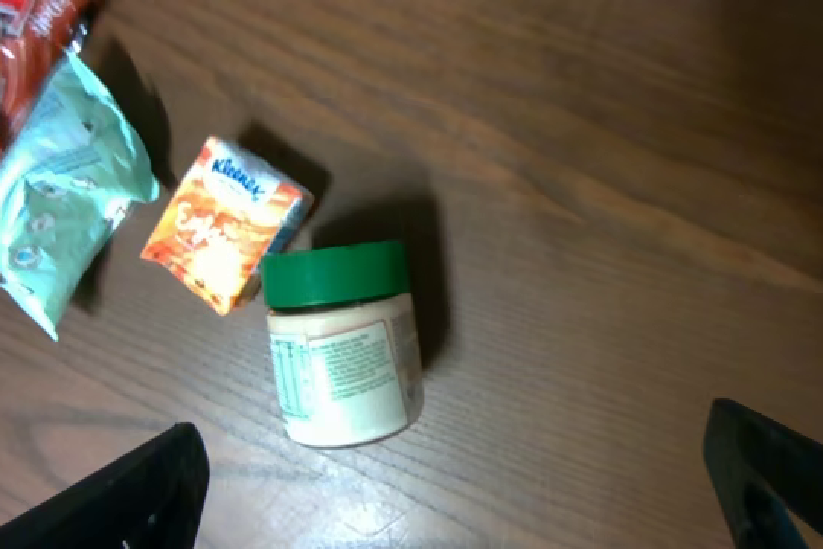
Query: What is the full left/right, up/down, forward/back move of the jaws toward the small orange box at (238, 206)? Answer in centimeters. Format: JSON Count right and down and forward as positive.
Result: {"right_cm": -9.8, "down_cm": -0.2, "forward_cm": 15.5}
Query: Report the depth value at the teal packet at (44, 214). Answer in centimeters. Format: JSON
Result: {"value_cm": 23.6}
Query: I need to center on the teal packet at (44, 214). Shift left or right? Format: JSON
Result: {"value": "left"}
